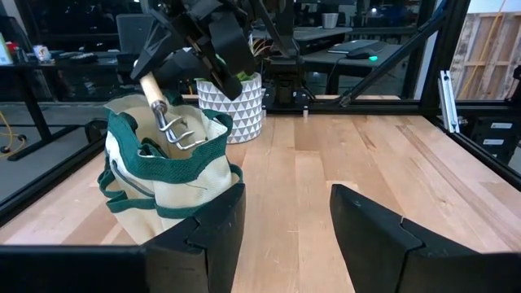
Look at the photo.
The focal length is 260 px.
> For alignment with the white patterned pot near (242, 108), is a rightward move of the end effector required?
no
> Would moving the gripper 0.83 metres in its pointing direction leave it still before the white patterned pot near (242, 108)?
no
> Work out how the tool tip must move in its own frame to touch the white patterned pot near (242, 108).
left: 0.051 metres, down: 0.047 metres, forward: 0.420 metres
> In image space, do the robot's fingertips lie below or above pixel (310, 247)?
above
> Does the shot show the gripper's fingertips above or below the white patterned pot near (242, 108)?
below
